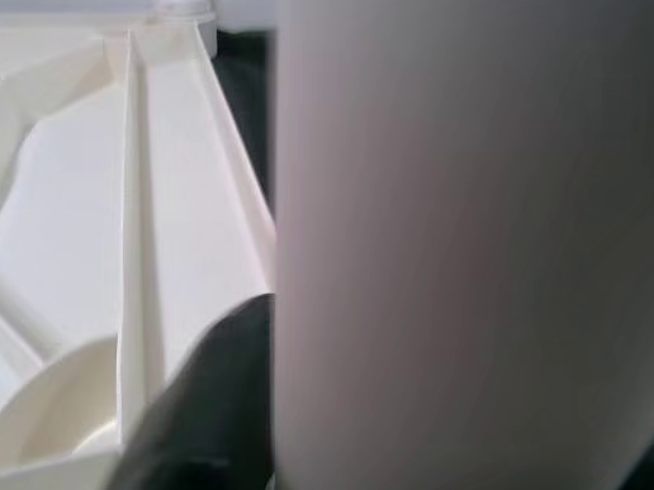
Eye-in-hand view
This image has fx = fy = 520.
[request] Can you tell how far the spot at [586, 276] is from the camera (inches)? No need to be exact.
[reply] The camera is 2 in from the spot at [586, 276].
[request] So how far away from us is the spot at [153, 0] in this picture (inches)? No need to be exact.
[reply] That's 18 in.
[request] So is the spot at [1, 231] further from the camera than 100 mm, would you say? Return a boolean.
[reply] true
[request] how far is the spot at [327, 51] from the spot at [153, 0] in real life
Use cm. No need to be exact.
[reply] Approximately 46 cm.
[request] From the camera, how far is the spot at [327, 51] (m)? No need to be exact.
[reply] The camera is 0.05 m from the spot at [327, 51].
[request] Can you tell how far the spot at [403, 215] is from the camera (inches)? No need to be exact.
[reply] The depth is 2 in.
